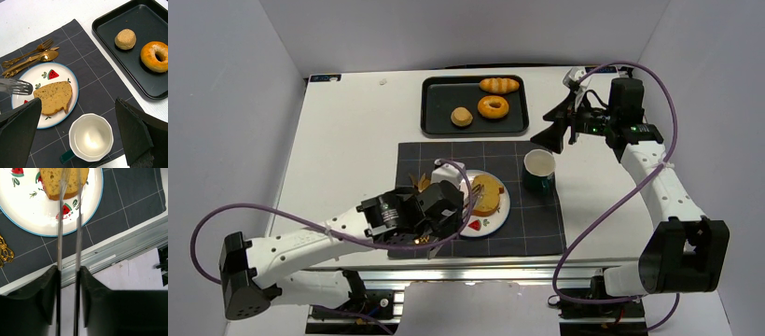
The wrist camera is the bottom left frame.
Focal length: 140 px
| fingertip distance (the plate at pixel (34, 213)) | 16.2 centimetres. |
